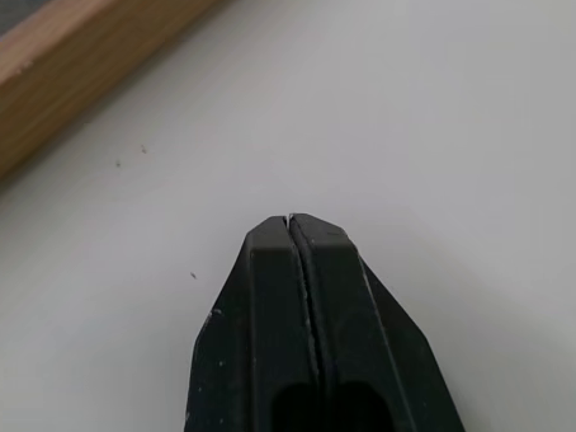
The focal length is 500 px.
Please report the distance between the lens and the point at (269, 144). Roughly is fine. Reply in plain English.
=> 5 inches, roughly.
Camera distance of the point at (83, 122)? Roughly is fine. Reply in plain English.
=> About 5 inches.
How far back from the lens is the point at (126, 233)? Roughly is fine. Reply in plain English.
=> I'd say 4 inches.
